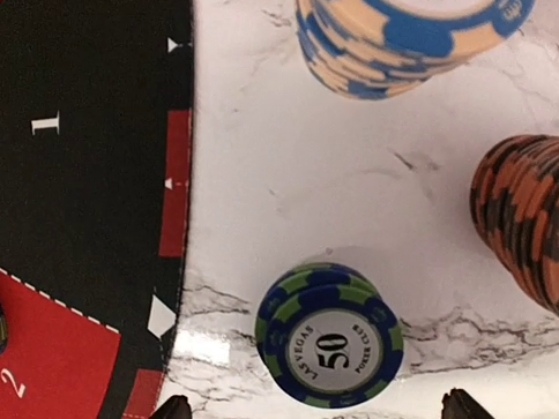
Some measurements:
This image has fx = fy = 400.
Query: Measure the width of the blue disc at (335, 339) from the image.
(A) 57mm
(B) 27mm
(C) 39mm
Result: C
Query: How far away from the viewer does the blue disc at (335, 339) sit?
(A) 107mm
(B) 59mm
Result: A
